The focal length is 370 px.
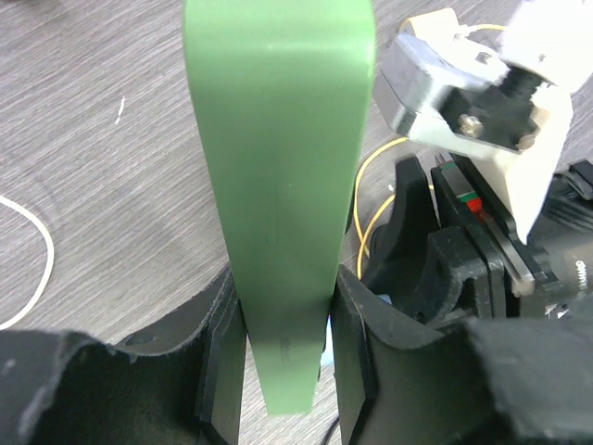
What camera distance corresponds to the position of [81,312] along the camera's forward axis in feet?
0.939

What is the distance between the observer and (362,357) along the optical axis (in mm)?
73

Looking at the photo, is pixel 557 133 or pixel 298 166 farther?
pixel 557 133

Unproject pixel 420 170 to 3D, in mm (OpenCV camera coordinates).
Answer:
(57, -25, 169)

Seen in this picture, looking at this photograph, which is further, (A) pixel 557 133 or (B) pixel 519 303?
(B) pixel 519 303

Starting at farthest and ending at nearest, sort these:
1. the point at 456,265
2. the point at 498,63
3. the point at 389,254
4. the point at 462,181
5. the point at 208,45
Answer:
the point at 389,254 > the point at 462,181 > the point at 456,265 > the point at 498,63 > the point at 208,45

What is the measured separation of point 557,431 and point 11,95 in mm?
375

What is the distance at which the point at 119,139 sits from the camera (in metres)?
0.296

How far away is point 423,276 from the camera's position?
153 mm

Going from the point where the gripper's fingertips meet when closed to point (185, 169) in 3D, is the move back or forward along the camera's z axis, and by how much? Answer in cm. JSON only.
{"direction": "forward", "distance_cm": 15.3}

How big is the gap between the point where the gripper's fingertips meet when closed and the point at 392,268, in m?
0.075

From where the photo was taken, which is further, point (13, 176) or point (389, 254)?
point (13, 176)

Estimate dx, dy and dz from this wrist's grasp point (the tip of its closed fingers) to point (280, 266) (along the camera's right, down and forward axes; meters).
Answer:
(-0.001, -0.007, -0.049)

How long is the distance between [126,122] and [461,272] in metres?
0.280

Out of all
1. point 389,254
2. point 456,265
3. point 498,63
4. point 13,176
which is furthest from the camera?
point 13,176

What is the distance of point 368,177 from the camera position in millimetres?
327

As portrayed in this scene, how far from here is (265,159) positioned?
0.231 ft

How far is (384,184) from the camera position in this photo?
1.080 feet

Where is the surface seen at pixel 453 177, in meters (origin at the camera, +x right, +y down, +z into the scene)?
(0.066, -0.020, 0.154)

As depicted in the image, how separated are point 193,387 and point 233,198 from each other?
0.124 ft

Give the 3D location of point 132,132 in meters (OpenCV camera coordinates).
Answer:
(-0.135, -0.076, 0.297)

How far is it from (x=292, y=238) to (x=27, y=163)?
29.2 centimetres

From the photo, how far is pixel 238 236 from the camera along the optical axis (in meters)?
0.089

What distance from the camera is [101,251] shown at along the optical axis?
0.290 meters

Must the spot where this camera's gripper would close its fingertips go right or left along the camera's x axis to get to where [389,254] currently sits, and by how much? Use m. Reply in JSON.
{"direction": "right", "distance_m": 0.053}

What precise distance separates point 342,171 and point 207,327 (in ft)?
0.150

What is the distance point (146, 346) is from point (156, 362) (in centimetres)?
1.8
